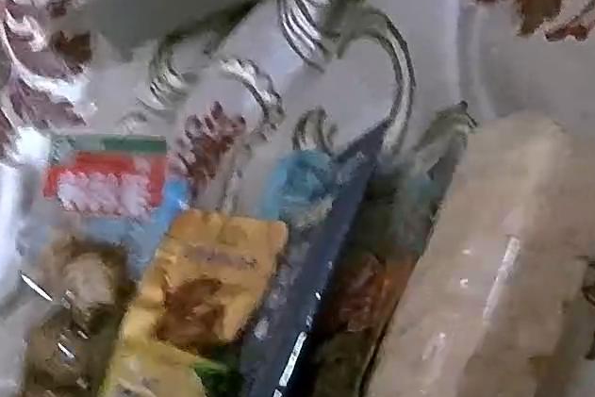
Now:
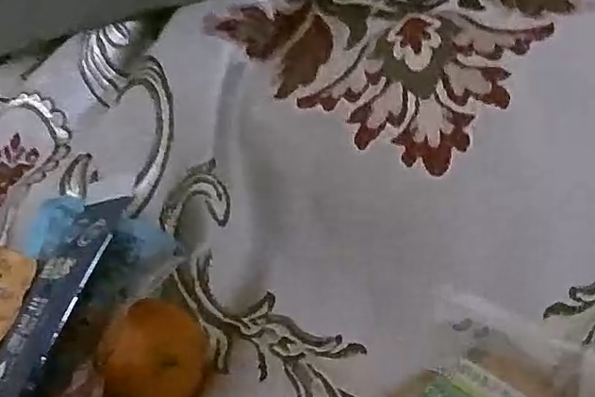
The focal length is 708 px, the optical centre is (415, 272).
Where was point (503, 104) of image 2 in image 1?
out of view
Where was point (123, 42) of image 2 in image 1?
[323, 2]
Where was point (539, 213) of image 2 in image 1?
out of view
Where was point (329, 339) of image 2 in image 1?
out of view
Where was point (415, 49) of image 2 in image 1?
out of view
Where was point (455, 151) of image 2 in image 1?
out of view
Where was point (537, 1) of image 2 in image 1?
out of view
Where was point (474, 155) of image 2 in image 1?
out of view
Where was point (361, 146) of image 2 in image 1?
out of view
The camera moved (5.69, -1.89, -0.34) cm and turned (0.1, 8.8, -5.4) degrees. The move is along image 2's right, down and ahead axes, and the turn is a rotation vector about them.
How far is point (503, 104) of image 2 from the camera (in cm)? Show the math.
Match in image 1: out of view, so can't triangulate
Depth ≈ 21.4 cm
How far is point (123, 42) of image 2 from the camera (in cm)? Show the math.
Match in image 1: (323, 2)
Lens distortion: too large to triangulate
Depth ≈ 27.8 cm
